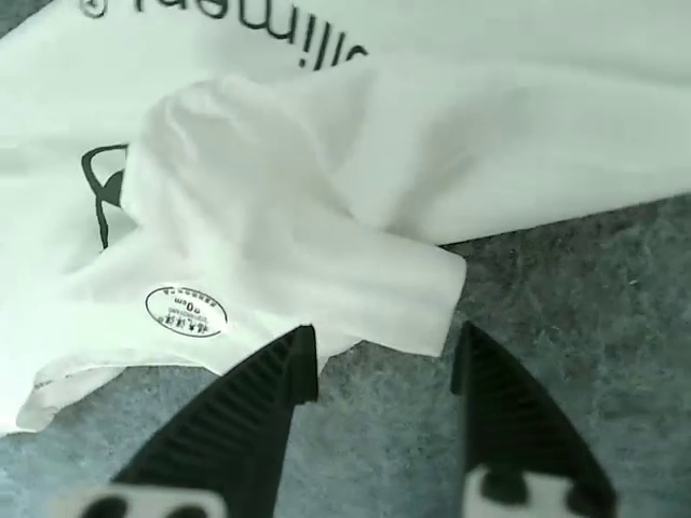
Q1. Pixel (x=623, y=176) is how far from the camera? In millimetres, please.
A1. 170 millimetres or so.

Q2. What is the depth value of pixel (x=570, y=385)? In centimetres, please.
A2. It's roughly 24.0 centimetres from the lens.

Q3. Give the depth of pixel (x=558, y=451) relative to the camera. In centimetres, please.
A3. It's roughly 8.6 centimetres from the lens.

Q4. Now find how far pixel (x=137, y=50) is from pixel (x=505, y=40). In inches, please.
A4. It's about 5.0 inches.

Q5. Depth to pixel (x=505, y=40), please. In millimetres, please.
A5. Depth: 166 millimetres.

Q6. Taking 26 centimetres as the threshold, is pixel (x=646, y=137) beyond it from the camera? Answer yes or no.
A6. no

